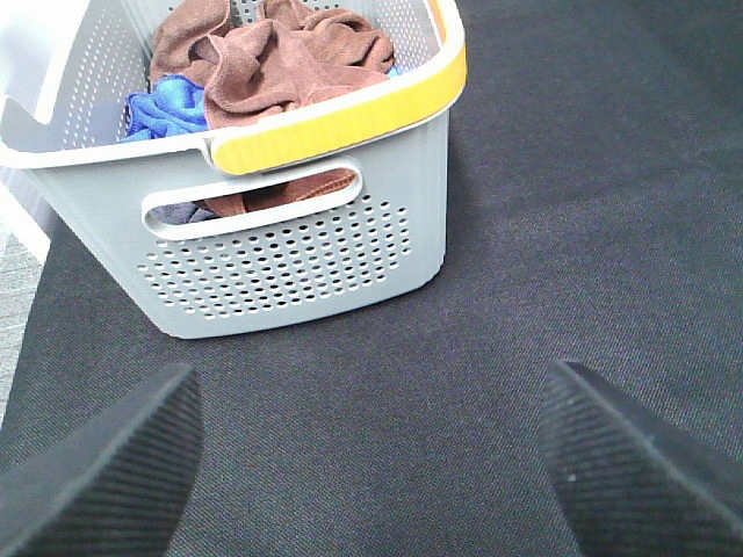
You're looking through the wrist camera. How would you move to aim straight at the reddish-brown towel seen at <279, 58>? 7.4 cm to the left, 5.3 cm up.
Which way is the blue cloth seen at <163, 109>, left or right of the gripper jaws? Left.
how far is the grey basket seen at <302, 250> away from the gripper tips Around 24.7 cm.
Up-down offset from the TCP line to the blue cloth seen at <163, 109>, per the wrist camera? 1.3 cm up.
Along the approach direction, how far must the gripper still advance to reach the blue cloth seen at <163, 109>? Around 39.6 cm.
